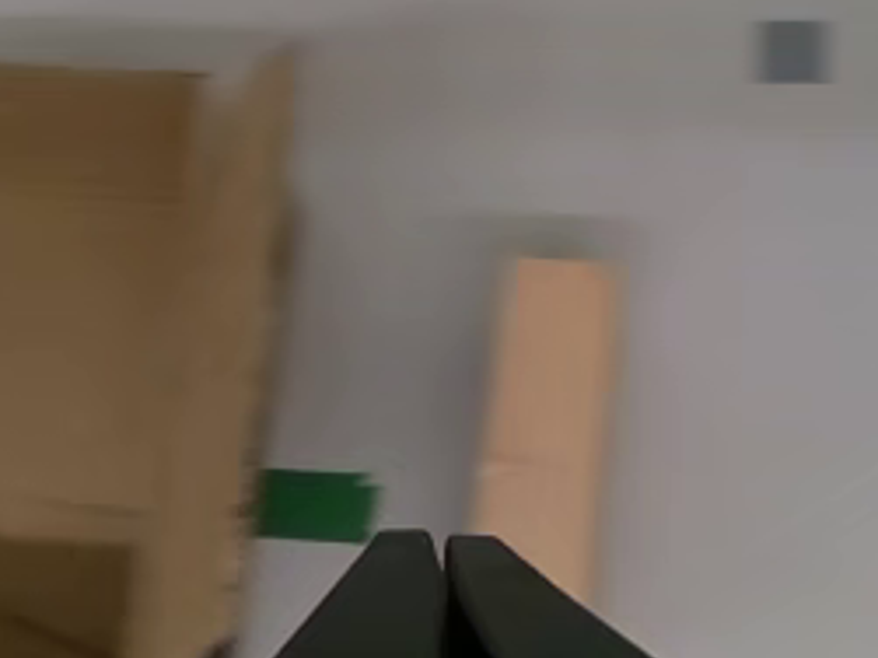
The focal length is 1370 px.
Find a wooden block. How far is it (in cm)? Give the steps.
Location: (540, 491)
Edge pixels: (487, 420), (606, 432)
Apparent size = √((606 - 487)² + (432 - 420)²) = 120 px
Physical size ≈ 3.7 cm
Depth = focal length · physical size / apparent size = 1370 · 3.7 / 120 = 42.2 cm
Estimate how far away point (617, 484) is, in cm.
47.8
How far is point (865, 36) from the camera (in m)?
0.503
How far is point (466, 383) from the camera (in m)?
0.501
